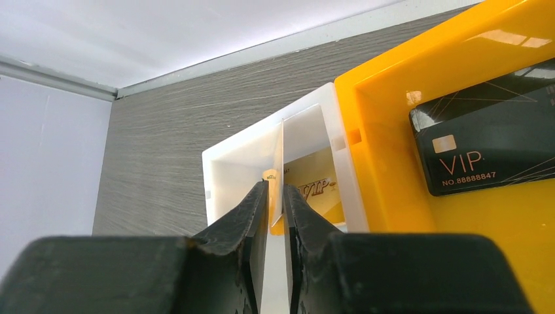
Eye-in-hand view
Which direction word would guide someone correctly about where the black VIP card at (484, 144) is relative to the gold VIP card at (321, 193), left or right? Right.
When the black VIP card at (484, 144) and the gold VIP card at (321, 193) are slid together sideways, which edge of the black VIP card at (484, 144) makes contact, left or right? Left.
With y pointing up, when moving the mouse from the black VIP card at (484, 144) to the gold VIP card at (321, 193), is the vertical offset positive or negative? Negative.
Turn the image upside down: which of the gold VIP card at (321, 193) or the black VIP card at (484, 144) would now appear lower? The black VIP card.
